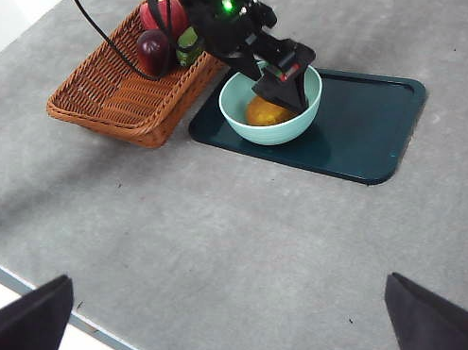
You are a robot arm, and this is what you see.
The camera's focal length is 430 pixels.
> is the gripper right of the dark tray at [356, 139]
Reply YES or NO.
NO
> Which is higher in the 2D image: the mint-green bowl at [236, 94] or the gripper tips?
In the 2D image, the mint-green bowl at [236, 94] appears higher than the gripper tips.
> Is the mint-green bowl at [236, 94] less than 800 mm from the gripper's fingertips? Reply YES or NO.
YES
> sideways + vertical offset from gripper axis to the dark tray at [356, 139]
Move the gripper 146 mm to the right and 55 mm down.
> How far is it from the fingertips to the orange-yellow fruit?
390 mm away.
